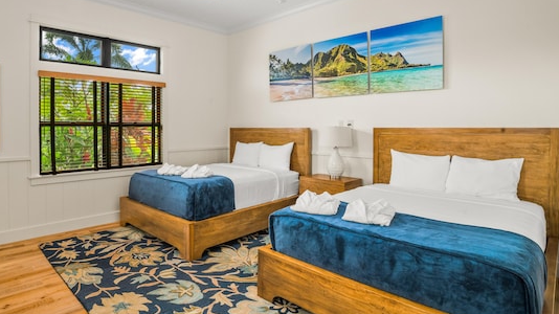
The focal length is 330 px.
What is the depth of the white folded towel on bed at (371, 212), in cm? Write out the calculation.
Opposite edges: (345, 209), (395, 214)
Physical size ~ 32.4 cm
Size in the image = sqrt((395 - 345)**2 + (214 - 209)**2) = 50 px
Distance from the camera = focal length * physical size / size in the image = 330 * 32.4 / 50 = 213.8 cm
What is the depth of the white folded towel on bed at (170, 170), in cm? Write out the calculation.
Opposite edges: (158, 168), (185, 172)
Physical size ~ 31.6 cm
Size in the image = sqrt((185 - 158)**2 + (172 - 168)**2) = 27 px
Distance from the camera = focal length * physical size / size in the image = 330 * 31.6 / 27 = 386.2 cm
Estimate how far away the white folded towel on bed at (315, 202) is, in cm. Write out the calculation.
Opposite edges: (295, 201), (339, 205)
Physical size ~ 31.5 cm
Size in the image = sqrt((339 - 295)**2 + (205 - 201)**2) = 44 px
Distance from the camera = focal length * physical size / size in the image = 330 * 31.5 / 44 = 236.2 cm
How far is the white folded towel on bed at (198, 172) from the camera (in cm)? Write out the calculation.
Opposite edges: (180, 175), (212, 172)
Physical size ~ 35.4 cm
Size in the image = sqrt((212 - 180)**2 + (175 - 172)**2) = 32 px
Distance from the camera = focal length * physical size / size in the image = 330 * 35.4 / 32 = 365.1 cm
